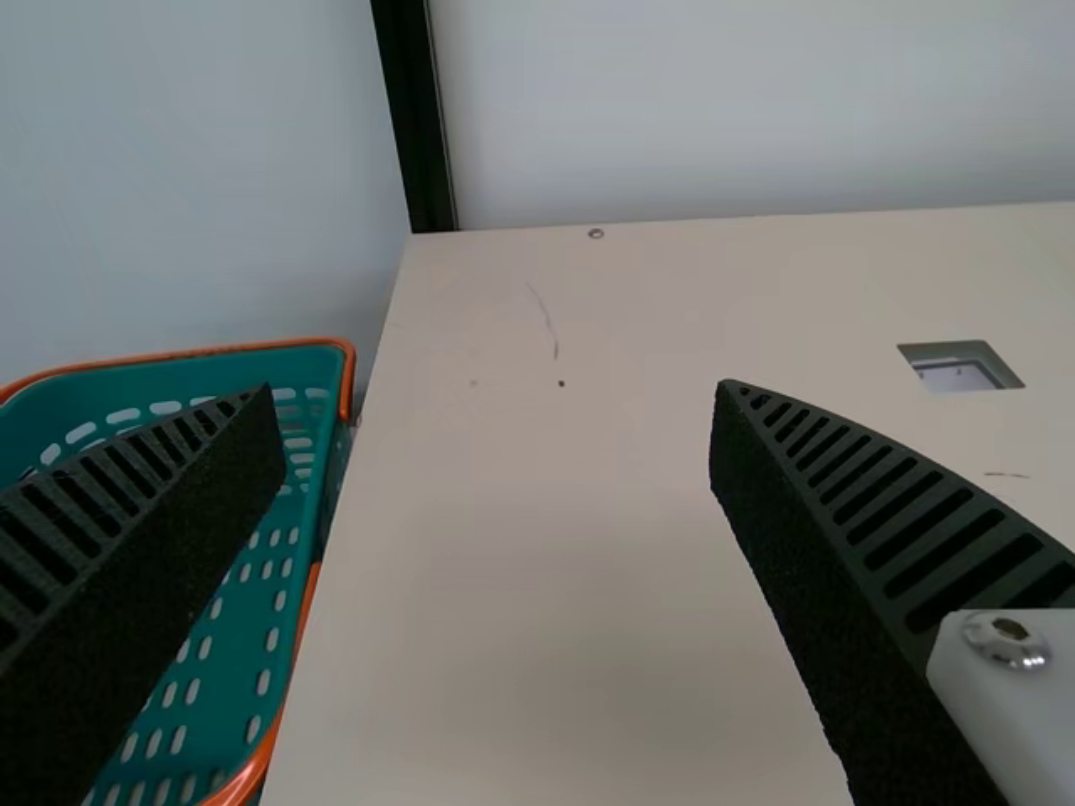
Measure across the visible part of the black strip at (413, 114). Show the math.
Physical size ≈ 3.8 cm
Edge pixels: (392, 118), (439, 110)
Size in pixels = sqrt((439 - 392)^2 + (118 - 110)^2) = 48 px
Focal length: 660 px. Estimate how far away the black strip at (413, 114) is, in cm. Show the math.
Distance = focal length * physical size / size in pixels = 660 * 3.8 / 48 = 52.2 cm
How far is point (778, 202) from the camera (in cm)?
64.0
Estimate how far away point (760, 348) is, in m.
0.45
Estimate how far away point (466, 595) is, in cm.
31.8
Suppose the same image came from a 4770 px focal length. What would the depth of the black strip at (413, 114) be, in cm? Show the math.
Distance = focal length * physical size / size in pixels = 4770 * 3.8 / 48 = 377.6 cm
